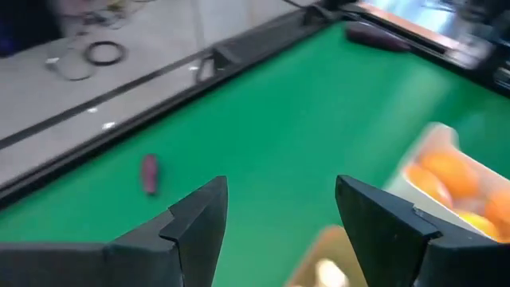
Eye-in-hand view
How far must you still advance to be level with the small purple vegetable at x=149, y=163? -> 22 centimetres
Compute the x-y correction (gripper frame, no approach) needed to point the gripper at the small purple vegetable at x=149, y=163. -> 15 centimetres left and 8 centimetres down
